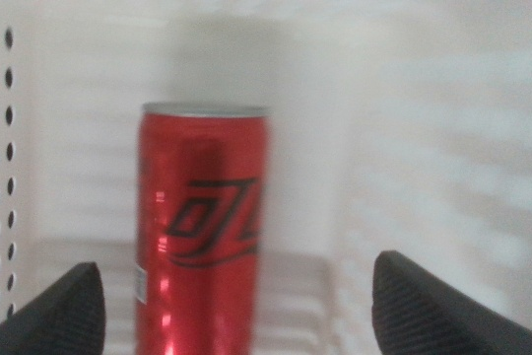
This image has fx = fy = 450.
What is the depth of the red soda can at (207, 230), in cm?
19.5
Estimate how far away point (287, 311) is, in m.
0.247
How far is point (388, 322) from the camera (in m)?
0.111
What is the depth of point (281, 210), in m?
0.236
